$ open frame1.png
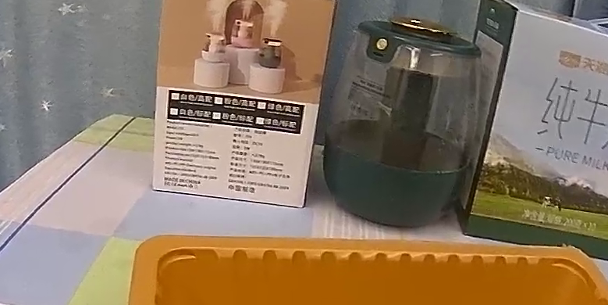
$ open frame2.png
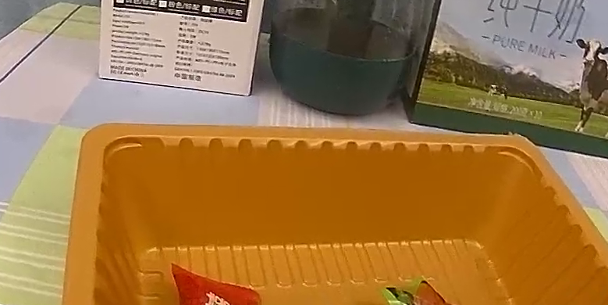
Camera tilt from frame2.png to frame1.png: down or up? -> up
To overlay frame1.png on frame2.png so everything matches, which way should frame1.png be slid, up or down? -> up
